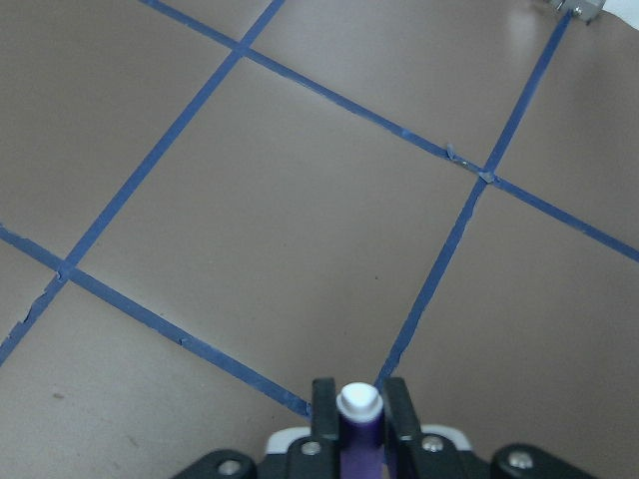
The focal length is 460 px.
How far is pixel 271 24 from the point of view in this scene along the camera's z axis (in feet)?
1.414

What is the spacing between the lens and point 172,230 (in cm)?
35.9

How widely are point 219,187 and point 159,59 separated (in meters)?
0.136

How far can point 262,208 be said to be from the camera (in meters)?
0.371

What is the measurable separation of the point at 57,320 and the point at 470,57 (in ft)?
1.365

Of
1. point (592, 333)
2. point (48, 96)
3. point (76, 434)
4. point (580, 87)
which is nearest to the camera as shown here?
point (76, 434)

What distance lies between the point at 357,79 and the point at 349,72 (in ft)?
0.033

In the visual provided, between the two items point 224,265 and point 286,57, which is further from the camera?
point 286,57

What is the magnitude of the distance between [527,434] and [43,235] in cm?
38.7

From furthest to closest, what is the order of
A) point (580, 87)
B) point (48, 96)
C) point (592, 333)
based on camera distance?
1. point (580, 87)
2. point (48, 96)
3. point (592, 333)

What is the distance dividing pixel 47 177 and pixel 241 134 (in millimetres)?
156

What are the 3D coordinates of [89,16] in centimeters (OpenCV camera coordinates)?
(-21.1, -20.4, 41.7)

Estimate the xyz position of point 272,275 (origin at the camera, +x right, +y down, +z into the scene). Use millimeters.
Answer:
(-38, 27, 354)

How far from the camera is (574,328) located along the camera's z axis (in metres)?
0.360

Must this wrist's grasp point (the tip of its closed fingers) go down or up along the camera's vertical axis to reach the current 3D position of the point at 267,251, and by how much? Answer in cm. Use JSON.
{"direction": "up", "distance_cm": 4.9}

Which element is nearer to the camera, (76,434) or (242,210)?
(76,434)

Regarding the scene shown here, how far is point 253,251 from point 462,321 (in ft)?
0.558

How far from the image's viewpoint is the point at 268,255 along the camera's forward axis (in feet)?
1.179

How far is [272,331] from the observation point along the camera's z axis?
34.1cm

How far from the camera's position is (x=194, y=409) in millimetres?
320

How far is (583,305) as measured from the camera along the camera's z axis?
367 mm

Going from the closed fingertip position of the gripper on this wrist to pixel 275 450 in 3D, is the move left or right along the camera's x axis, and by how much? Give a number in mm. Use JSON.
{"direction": "left", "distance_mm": 24}

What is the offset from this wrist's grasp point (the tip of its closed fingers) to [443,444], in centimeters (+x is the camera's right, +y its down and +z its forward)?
(1.7, -0.8, -4.8)

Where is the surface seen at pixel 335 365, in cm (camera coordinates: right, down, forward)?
(1.0, 9.1, 33.7)

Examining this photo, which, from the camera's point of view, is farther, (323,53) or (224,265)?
(323,53)

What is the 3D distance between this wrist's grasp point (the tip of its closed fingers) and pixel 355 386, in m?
0.017

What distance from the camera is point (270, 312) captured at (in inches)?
13.59
